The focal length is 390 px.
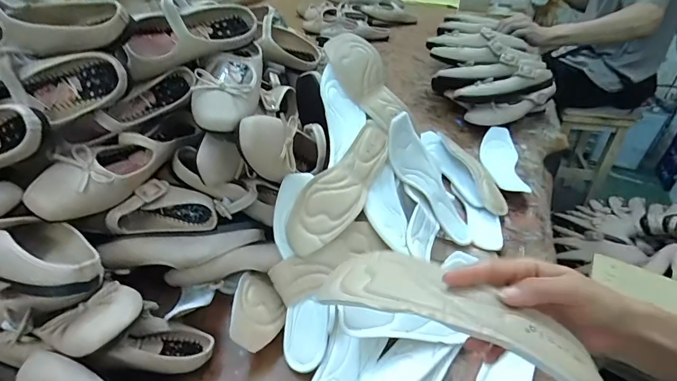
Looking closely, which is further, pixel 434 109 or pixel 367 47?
pixel 434 109

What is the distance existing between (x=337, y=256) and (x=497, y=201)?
1.119 ft

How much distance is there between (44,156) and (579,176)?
1.71 metres

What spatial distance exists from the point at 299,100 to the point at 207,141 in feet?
0.62

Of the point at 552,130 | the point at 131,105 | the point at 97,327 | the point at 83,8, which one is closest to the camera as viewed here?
the point at 97,327

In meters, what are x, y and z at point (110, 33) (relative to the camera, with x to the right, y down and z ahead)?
(-0.258, -0.177, 0.439)

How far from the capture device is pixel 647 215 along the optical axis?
1206 millimetres

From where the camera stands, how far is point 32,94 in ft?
1.51

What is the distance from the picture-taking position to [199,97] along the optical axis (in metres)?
0.48

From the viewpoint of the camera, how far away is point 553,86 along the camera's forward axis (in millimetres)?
866

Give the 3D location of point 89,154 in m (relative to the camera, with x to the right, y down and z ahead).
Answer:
(-0.286, -0.041, 0.446)

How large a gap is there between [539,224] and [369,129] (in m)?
0.34

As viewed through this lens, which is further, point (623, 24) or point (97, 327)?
point (623, 24)

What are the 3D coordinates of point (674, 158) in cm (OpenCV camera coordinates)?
(151.9, -14.6, 175.2)

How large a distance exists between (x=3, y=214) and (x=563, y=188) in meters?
1.71

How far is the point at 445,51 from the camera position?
0.92m

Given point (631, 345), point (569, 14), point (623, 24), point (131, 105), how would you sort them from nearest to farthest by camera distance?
point (631, 345), point (131, 105), point (623, 24), point (569, 14)

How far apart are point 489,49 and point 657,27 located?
599 mm

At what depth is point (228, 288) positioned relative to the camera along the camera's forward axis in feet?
1.81

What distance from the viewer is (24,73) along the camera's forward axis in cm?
42.5

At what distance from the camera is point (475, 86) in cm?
83.8

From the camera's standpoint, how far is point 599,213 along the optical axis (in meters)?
1.25

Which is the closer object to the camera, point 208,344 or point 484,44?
point 208,344
